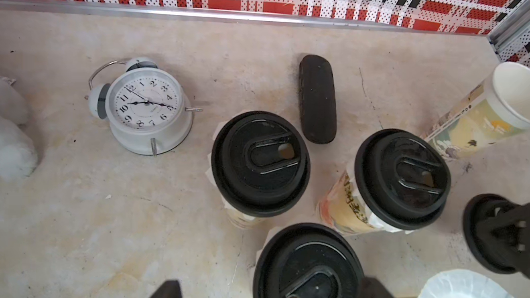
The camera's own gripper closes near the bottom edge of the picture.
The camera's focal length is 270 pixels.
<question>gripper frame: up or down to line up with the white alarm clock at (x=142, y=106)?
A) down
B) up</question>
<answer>A</answer>
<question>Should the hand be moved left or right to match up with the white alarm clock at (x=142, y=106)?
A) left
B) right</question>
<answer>A</answer>
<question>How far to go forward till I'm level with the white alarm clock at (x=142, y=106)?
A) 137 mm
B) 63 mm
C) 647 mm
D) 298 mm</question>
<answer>D</answer>
